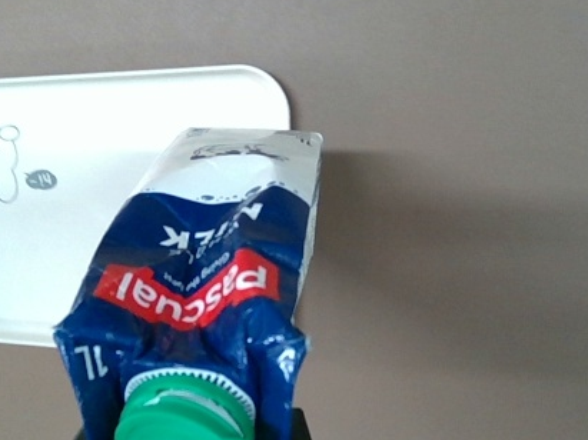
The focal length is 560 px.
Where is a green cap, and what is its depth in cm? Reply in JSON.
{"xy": [185, 429], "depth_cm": 11.3}
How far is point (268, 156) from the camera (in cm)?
19.2
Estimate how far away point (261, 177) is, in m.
0.17
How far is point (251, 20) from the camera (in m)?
0.38
